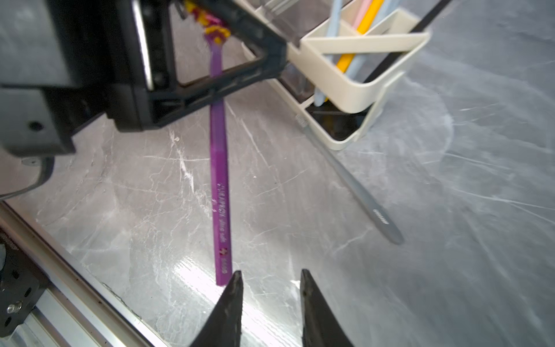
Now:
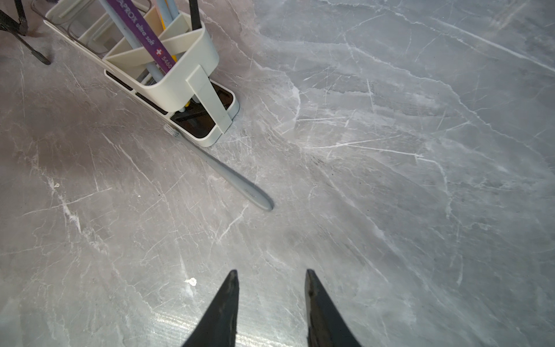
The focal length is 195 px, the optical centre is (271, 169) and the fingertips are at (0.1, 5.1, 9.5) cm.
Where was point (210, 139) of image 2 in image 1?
[343, 144]
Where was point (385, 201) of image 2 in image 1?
[549, 285]
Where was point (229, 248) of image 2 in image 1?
[344, 266]
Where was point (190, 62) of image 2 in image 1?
[399, 68]
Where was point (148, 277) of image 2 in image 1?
[253, 261]
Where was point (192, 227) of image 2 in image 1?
[306, 228]
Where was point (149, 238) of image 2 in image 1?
[259, 223]
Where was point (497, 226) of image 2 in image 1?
out of view
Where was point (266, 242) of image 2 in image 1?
[387, 276]
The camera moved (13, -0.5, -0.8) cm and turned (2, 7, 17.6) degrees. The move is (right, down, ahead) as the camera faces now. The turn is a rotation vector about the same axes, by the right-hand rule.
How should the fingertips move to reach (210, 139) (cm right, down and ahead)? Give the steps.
Match in image 1: (343, 144)
Lens distortion: small
Corrected for the turn = (343, 144) rotated by (-2, -7, -17.6) degrees = (308, 135)
Disparity in x = 308 - 210 = 98 px
Pixels from centre = 308 - 271 = 37 px
Depth = (focal length * move right - pixels from centre * move ahead) / disparity = (195 * 13 - 37 * (-0.8)) / 98 = (2535 - (-29.6)) / 98 = 2564.6 / 98 = 26.2 cm
Right of the camera ≈ -8.2 cm
Down from the camera ≈ -3.7 cm
From the fingertips = (right, down, depth) - fingertips = (-8.2, -3.7, 26.2) - (0.1, 5.1, 9.5) = (-8.3, -8.8, 16.7) cm
Between the fingers? no
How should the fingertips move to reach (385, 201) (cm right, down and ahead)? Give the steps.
Match in image 1: (549, 285)
Lens distortion: small
Corrected for the turn = (549, 285) rotated by (-2, -7, -17.6) degrees = (509, 201)
Disparity in x = 509 - 385 = 124 px
Pixels from centre = 509 - 271 = 238 px
Depth = (focal length * move right - pixels from centre * move ahead) / disparity = (195 * 13 - 238 * (-0.8)) / 124 = (2535 - (-190.4)) / 124 = 2725.4 / 124 = 22.0 cm
Right of the camera ≈ 12.9 cm
Down from the camera ≈ 3.3 cm
From the fingertips = (right, down, depth) - fingertips = (12.9, 3.3, 22.0) - (0.1, 5.1, 9.5) = (12.8, -1.8, 12.5) cm
Between the fingers? no
